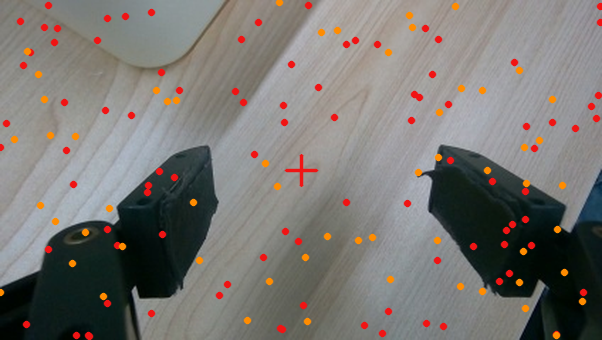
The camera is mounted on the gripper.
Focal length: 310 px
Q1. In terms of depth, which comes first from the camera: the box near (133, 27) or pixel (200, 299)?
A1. the box near (133, 27)

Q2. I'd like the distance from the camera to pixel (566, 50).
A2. 17.1 cm

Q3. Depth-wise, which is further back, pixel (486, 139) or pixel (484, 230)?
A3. pixel (486, 139)

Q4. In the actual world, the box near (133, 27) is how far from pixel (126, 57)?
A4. 2.8 cm

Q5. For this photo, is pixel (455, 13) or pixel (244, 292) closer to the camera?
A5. pixel (244, 292)

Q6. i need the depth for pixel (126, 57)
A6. 14.7 cm

